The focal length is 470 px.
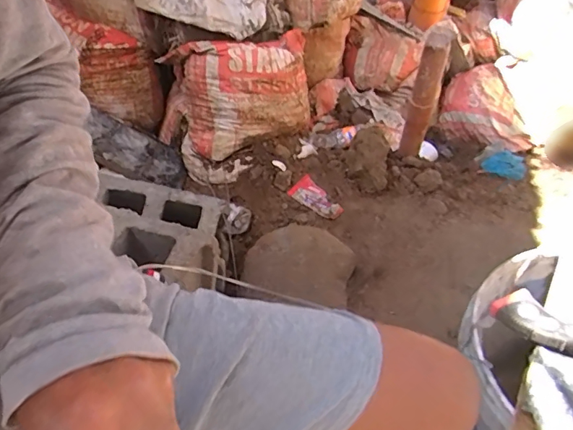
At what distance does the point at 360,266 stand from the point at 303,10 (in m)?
0.748

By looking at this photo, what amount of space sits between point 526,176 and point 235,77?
89.4 cm

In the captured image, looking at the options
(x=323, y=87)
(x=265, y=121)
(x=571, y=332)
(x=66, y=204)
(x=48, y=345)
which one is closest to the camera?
(x=48, y=345)

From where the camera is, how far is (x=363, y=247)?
1.107 m

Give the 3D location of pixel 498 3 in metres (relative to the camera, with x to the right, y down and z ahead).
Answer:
(0.912, -0.906, 2.052)

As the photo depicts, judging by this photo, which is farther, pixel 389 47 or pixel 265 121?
pixel 389 47

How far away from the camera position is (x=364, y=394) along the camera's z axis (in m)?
0.396

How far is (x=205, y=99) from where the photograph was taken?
1150 mm

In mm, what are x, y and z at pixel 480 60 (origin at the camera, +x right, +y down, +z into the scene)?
(758, -603, 1860)

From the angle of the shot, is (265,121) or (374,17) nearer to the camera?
(265,121)

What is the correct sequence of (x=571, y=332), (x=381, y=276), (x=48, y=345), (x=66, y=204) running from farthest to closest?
(x=381, y=276) > (x=571, y=332) > (x=66, y=204) > (x=48, y=345)

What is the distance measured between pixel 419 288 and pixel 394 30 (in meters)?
1.066

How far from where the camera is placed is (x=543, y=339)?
490 millimetres

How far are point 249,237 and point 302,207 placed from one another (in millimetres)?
151

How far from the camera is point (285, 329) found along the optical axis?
0.415 m

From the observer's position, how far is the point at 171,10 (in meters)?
1.148

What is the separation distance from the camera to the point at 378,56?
1.544 metres

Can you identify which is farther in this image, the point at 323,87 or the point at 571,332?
the point at 323,87

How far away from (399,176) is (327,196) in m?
0.206

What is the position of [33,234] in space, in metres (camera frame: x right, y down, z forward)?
(-0.154, 0.012, 0.282)

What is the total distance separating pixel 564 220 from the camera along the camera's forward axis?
1407 millimetres

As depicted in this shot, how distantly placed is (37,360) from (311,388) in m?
0.224

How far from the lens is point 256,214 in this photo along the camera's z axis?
113.2cm
